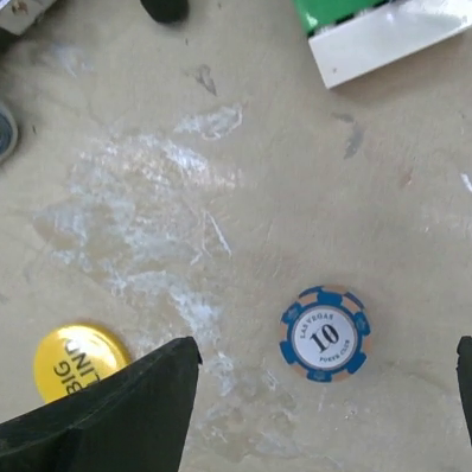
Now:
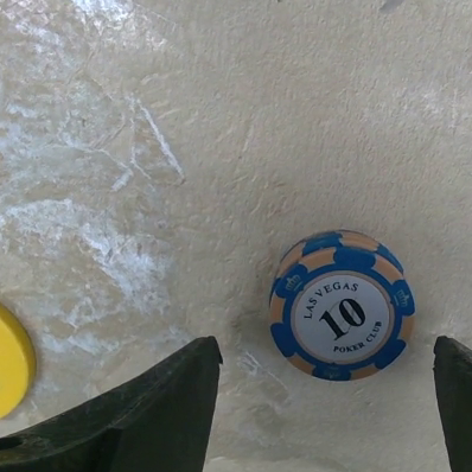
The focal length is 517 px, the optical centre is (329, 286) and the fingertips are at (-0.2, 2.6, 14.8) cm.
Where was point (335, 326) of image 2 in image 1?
[320, 343]
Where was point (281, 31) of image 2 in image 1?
[288, 171]
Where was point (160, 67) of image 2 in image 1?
[221, 193]
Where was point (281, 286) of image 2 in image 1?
[285, 316]
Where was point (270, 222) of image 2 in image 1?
[284, 282]
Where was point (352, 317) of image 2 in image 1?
[330, 336]
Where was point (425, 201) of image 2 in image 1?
[379, 266]
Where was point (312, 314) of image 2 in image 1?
[305, 335]
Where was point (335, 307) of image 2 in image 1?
[319, 330]
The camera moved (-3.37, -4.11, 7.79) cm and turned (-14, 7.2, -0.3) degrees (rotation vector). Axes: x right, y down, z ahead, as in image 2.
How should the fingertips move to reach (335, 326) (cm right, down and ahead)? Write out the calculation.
In image 1: (320, 343)
Lens distortion: small
Without the rotation = (320, 343) rotated by (14, -7.2, 0.3) degrees = (254, 216)
Parallax in y = 216 − 326 = -110 px
Pixels from centre = 216 − 286 = -70 px
Depth = (focal length × move down − pixels from centre × move ahead) ÷ parallax = (517 × (-4.11) − (-70) × 7.79) ÷ (-110) = (-2124.87 − (-545.3)) ÷ (-110) = -1579.57 ÷ (-110) = 14.4 cm
Right of the camera = (x − centre x) × depth ÷ focal length = (335 − 329) × 14.4 ÷ 517 = 0.2 cm
Down from the camera = (y − centre y) × depth ÷ focal length = (326 − 286) × 14.4 ÷ 517 = 1.1 cm
From the fingertips = (right, down, depth) − fingertips = (0.2, 1.1, 14.4) − (-0.2, 2.6, 14.8) = (0.4, -1.5, -0.4) cm
Between the fingers? maybe
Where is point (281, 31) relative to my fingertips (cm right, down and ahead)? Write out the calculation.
In image 1: (288, 171)
Lens distortion: small
Without the rotation = (288, 171) rotated by (14, -7.2, 0.3) degrees = (215, 23)
Parallax in x = 215 − 281 = -66 px
Pixels from centre = 215 − 329 = -114 px
Depth = (focal length × move right − pixels from centre × move ahead) ÷ parallax = (517 × (-3.37) − (-114) × 7.79) ÷ (-66) = (-1742.29 − (-888.06)) ÷ (-66) = -854.23 ÷ (-66) = 12.9 cm
Right of the camera = (x − centre x) × depth ÷ focal length = (281 − 329) × 12.9 ÷ 517 = -1.2 cm
Down from the camera = (y − centre y) × depth ÷ focal length = (31 − 286) × 12.9 ÷ 517 = -6.4 cm
From the fingertips = (right, down, depth) − fingertips = (-1.2, -6.4, 12.9) − (-0.2, 2.6, 14.8) = (-1.0, -9.0, -1.9) cm
Between the fingers? no
